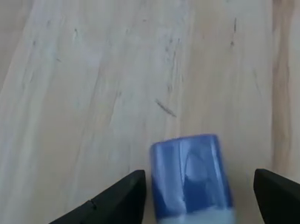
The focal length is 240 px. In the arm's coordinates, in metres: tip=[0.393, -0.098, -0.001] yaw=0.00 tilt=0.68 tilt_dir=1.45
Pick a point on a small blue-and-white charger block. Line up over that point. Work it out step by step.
Small blue-and-white charger block: at (191, 185)
Where the gripper would land: (198, 177)
Error right in the image: about -0.008 m
Error up in the image: about -0.007 m
Image right, in the arm's axes = (cos(yaw), sin(yaw)) = (cos(0.00), sin(0.00)) = (1.000, 0.000)
Image up, in the arm's axes = (-sin(yaw), cos(yaw)) = (0.000, 1.000)
Move = error right * image right + error up * image up = -0.008 * (1.000, 0.000) + (-0.007) * (0.000, 1.000) = (-0.008, -0.007) m
Goal = tip + move = (0.393, -0.098) + (-0.008, -0.007) = (0.385, -0.105) m
Length of the move = sqrt((-0.008)^2 + (-0.007)^2) = 0.011 m
Lined up already (within 0.02 m)? 0.011 < 0.02, so yes
